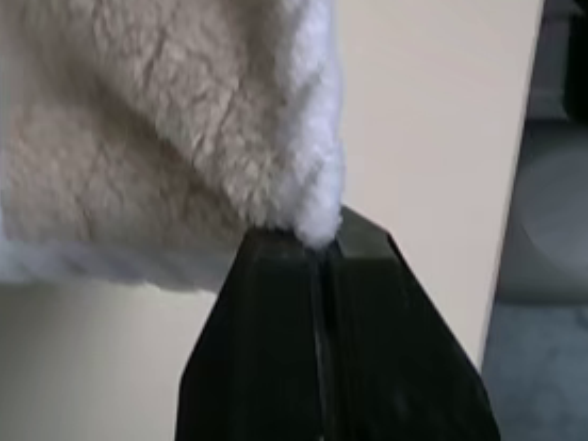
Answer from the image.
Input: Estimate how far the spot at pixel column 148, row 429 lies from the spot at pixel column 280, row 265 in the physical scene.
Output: approximately 7.2 cm
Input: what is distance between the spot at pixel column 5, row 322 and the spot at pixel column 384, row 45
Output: approximately 10.8 cm
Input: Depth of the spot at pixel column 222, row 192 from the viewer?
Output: approximately 14.8 cm
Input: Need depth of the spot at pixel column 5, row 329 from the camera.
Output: approximately 16.5 cm
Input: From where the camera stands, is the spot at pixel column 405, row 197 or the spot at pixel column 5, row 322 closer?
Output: the spot at pixel column 5, row 322
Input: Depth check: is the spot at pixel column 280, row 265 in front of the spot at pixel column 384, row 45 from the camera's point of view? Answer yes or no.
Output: yes
